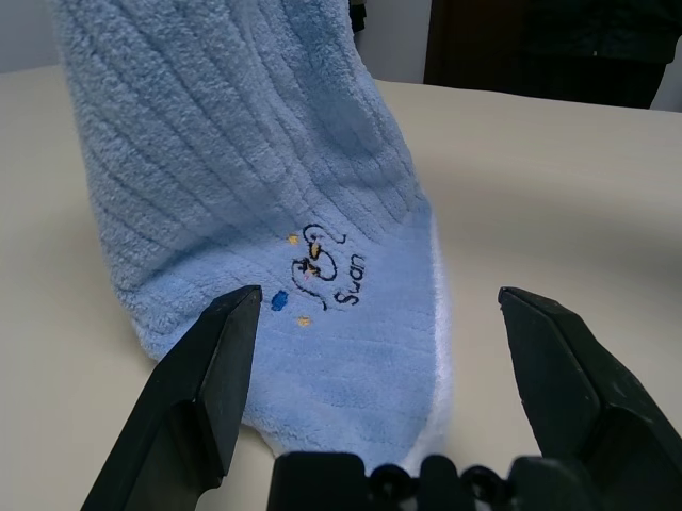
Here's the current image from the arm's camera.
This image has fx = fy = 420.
pixel (649, 409) distance to camera: 3 inches
depth of pixel (223, 438): 3 inches
point-to-point distance pixel (596, 421)–pixel (176, 448): 3 inches
line length pixel (298, 474) to pixel (141, 467): 1 inch
pixel (596, 421) distance from viewpoint: 3 inches
depth to pixel (176, 448): 3 inches
